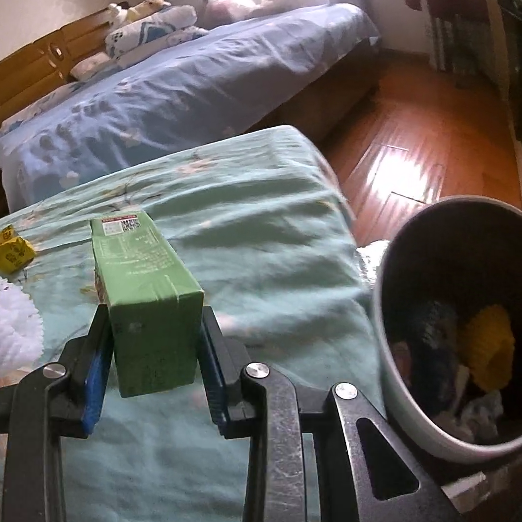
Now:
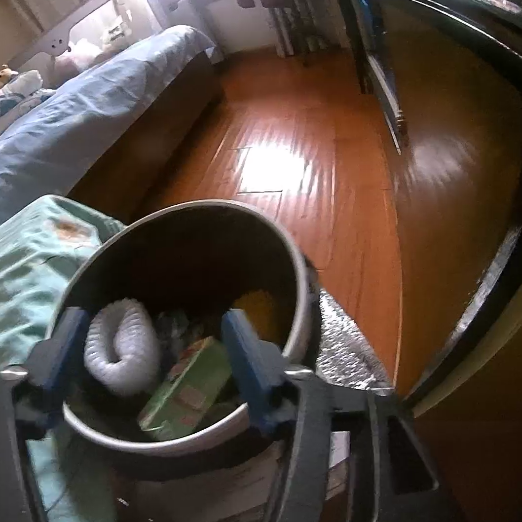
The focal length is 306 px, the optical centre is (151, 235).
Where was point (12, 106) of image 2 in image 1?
[161, 35]
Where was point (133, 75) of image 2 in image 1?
[313, 38]
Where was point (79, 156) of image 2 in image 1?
[258, 100]
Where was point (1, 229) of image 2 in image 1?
[220, 146]
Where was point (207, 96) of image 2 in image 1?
[366, 84]
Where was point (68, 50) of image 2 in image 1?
out of view
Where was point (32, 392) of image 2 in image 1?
on the gripper
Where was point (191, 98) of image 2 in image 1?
[353, 81]
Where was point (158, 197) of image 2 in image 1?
hidden
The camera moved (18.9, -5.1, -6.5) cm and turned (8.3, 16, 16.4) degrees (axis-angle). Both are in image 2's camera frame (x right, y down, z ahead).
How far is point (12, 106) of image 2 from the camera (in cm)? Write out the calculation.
In image 1: (161, 35)
Lens distortion: too large to triangulate
Estimated depth: about 163.4 cm
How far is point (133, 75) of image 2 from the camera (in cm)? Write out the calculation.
In image 1: (313, 38)
Lens distortion: too large to triangulate
Estimated depth: about 107.1 cm
